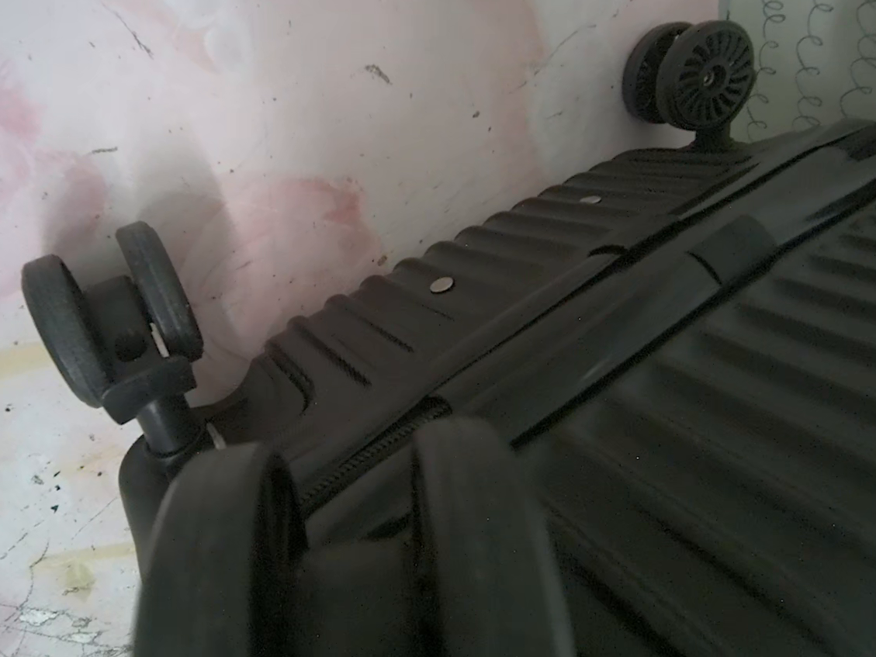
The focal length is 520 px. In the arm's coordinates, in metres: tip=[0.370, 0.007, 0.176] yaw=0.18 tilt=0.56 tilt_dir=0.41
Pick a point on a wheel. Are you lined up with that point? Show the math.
Wheel: pixel (150, 267)
Where the gripper would land: (197, 364)
Gap right in the image: about -0.009 m
Gap up in the image: about 0.031 m
Image right, in the arm's axes = (cos(yaw), sin(yaw)) = (cos(0.18), sin(0.18)) = (0.984, 0.179)
Image up, in the arm's axes = (-sin(yaw), cos(yaw)) = (-0.179, 0.984)
Move = gap right * image right + gap up * image up = -0.009 * (0.984, 0.179) + 0.031 * (-0.179, 0.984) = (-0.014, 0.029) m
Goal = tip + move = (0.370, 0.007) + (-0.014, 0.029) = (0.356, 0.036) m
Distance to move = sqrt((-0.014)^2 + 0.029^2) = 0.032 m
Lined up (within 0.02 m)? 0.032 >= 0.02, so no
